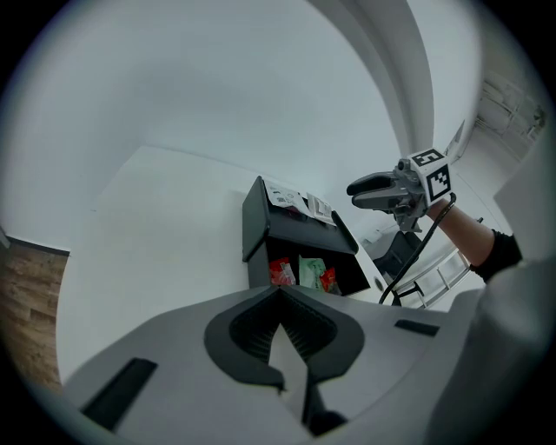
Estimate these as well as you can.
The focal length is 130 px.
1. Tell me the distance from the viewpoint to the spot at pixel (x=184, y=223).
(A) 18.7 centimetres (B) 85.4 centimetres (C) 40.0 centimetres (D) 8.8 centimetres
(A) 18.7 centimetres
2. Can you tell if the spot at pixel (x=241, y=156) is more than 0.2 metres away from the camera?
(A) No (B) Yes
(B) Yes
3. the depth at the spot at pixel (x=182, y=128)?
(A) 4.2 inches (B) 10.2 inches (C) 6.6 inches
(B) 10.2 inches
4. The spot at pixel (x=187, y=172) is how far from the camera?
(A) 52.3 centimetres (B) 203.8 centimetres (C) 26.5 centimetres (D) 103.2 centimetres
(C) 26.5 centimetres
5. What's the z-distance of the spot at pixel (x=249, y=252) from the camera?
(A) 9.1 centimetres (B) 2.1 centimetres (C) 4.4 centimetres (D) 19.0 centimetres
(D) 19.0 centimetres
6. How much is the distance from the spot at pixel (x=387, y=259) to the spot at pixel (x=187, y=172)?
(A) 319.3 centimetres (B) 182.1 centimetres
(B) 182.1 centimetres
